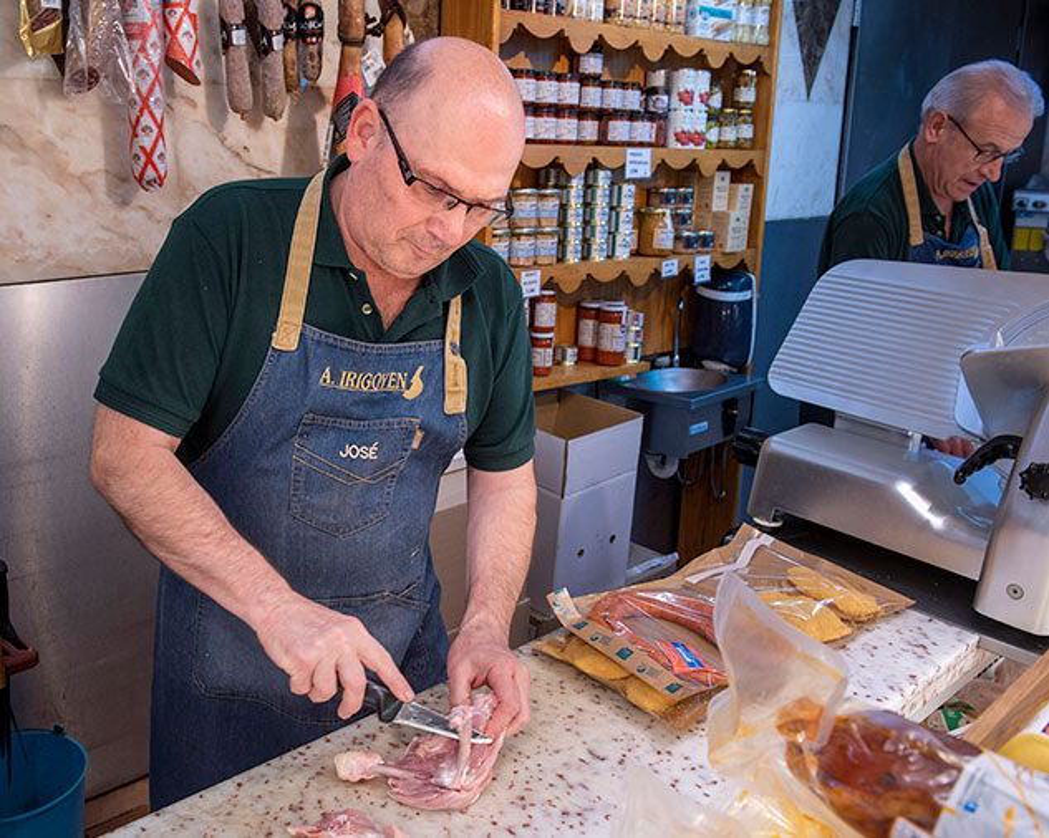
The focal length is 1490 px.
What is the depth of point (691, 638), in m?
1.626
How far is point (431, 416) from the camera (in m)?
1.670
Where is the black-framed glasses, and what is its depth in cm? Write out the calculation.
Location: (444, 194)
Edge pixels: (378, 110), (494, 222)
Apparent span = sqrt((494 - 378)^2 + (222 - 110)^2) = 161 px
Physical span: about 16.4 cm
Depth = focal length * physical span / apparent span = 1490 * 16.4 / 161 = 151.8 cm
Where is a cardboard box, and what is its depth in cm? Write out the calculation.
Location: (582, 494)
Edge pixels: (574, 593), (590, 399)
Apparent span = sqrt((590 - 574)^2 + (593 - 399)^2) = 195 px
Physical span: about 38.3 cm
Depth = focal length * physical span / apparent span = 1490 * 38.3 / 195 = 292.7 cm
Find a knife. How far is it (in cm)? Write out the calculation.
Location: (411, 714)
Edge pixels: (365, 694), (489, 744)
Apparent span = sqrt((489 - 365)^2 + (744 - 694)^2) = 134 px
Physical span: about 13.1 cm
Depth = focal length * physical span / apparent span = 1490 * 13.1 / 134 = 145.7 cm
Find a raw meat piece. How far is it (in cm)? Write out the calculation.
Location: (438, 762)
Edge pixels: (340, 775), (502, 737)
Apparent span = sqrt((502 - 340)^2 + (775 - 737)^2) = 166 px
Physical span: about 15.8 cm
Depth = focal length * physical span / apparent span = 1490 * 15.8 / 166 = 141.8 cm
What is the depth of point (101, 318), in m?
2.333
